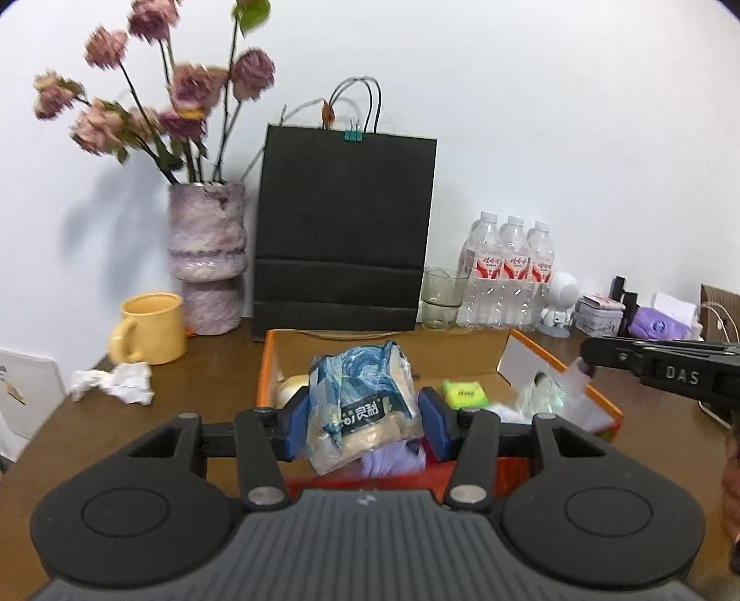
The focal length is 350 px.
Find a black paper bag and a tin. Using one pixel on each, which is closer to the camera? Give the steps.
Black paper bag: at (345, 231), depth ≈ 49.3 cm
Tin: at (599, 315), depth ≈ 65.5 cm
Comparison: 49.3 < 65.5
Answer: black paper bag
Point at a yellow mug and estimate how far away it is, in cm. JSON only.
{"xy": [151, 328], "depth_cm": 39.2}
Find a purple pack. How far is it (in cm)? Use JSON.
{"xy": [657, 326], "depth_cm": 53.1}
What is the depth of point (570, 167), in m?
0.610
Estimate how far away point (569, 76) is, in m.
0.535
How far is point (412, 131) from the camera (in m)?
0.556
